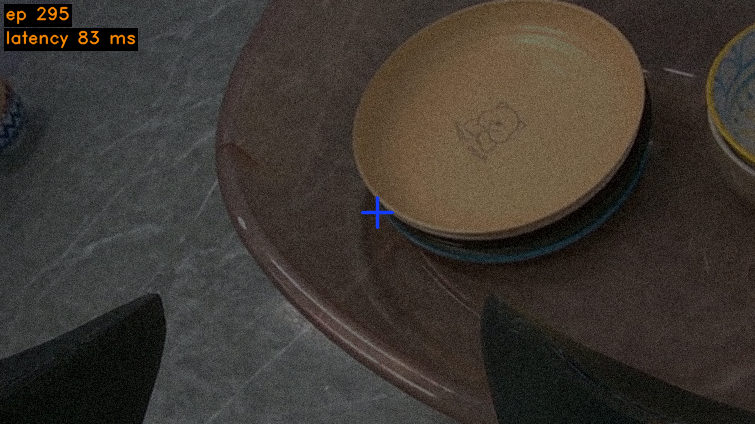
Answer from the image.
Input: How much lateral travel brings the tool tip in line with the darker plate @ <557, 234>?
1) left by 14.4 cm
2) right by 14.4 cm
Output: 2
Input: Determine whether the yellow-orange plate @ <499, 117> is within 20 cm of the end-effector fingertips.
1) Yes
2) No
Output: 2
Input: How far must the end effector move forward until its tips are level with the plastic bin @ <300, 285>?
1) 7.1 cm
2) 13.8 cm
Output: 1
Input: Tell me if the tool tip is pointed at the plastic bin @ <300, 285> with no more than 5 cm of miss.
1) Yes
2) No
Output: 2
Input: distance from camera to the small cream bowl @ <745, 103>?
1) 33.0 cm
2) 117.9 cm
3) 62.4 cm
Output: 1
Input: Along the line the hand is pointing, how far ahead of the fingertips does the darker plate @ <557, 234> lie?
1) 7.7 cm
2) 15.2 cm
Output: 2
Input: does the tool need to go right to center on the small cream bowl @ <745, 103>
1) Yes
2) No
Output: 1
